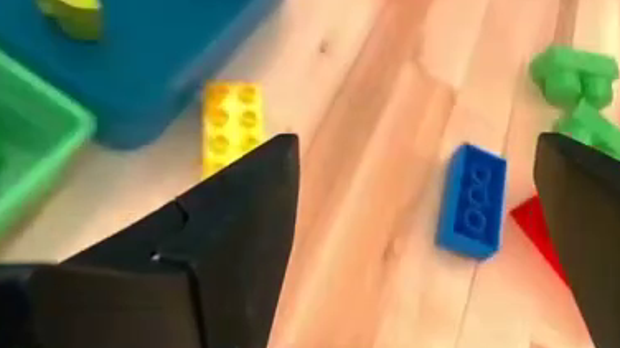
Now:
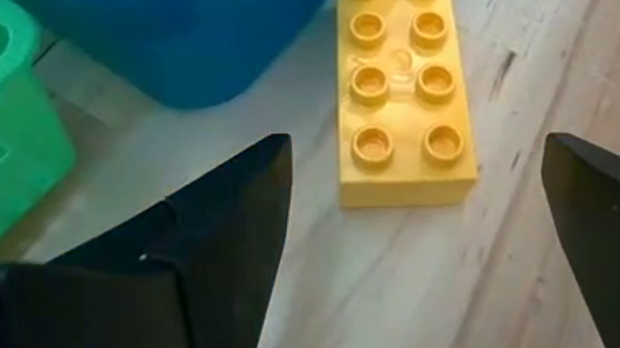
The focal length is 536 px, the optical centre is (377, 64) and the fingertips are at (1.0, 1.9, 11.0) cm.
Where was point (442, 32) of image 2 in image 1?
[255, 120]
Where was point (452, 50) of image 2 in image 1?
[259, 128]
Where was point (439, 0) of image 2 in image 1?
[254, 103]
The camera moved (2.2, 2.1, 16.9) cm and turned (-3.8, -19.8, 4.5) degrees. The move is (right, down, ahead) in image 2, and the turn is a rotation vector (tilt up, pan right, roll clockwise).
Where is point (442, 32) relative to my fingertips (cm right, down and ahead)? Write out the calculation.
Match in image 1: (255, 120)
Lens distortion: small
Without the rotation = (255, 120) rotated by (3.8, 19.8, -4.5) degrees = (446, 85)
Parallax in y = 85 - 32 = 53 px
Pixels from centre = 85 - 64 = 21 px
Depth = (focal length * move down - pixels from centre * move ahead) / parallax = (536 * 2.1 - 21 * 16.9) / 53 = (1125.6 - 354.9) / 53 = 770.7 / 53 = 14.5 cm
Right of the camera = (x - centre x) * depth / focal length = (442 - 377) * 14.5 / 536 = 1.8 cm
Down from the camera = (y - centre y) * depth / focal length = (32 - 64) * 14.5 / 536 = -0.9 cm
Offset = (right, down, depth) - fingertips = (1.8, -0.9, 14.5) - (1.0, 1.9, 11.0) = (0.8, -2.8, 3.5) cm
Is that point where the fingertips would close? no
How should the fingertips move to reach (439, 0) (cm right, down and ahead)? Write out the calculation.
Match in image 1: (254, 103)
Lens distortion: small
Without the rotation = (254, 103) rotated by (3.8, 19.8, -4.5) degrees = (444, 69)
Parallax in y = 69 - 0 = 69 px
Pixels from centre = 69 - 64 = 5 px
Depth = (focal length * move down - pixels from centre * move ahead) / parallax = (536 * 2.1 - 5 * 16.9) / 69 = (1125.6 - 84.5) / 69 = 1041.1 / 69 = 15.1 cm
Right of the camera = (x - centre x) * depth / focal length = (439 - 377) * 15.1 / 536 = 1.7 cm
Down from the camera = (y - centre y) * depth / focal length = (0 - 64) * 15.1 / 536 = -1.8 cm
Offset = (right, down, depth) - fingertips = (1.7, -1.8, 15.1) - (1.0, 1.9, 11.0) = (0.7, -3.7, 4.1) cm
Is that point where the fingertips would close? no
